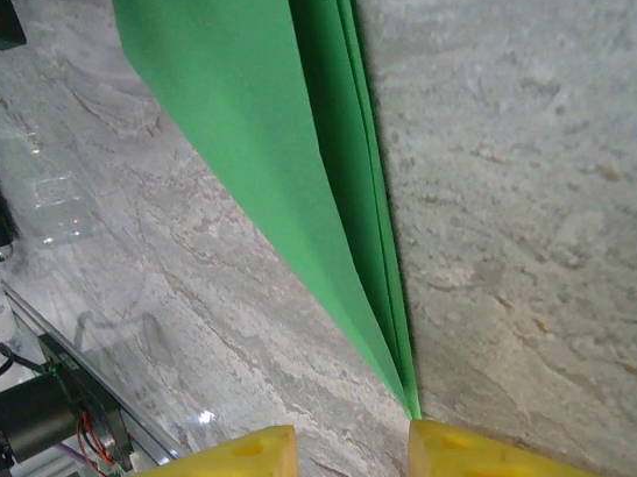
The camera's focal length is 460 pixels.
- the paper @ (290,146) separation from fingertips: 6 cm.
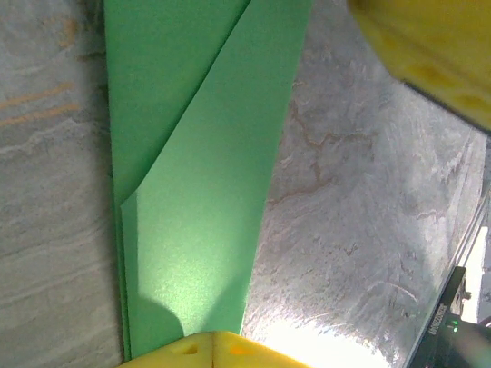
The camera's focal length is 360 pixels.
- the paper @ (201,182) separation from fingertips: 4 cm.
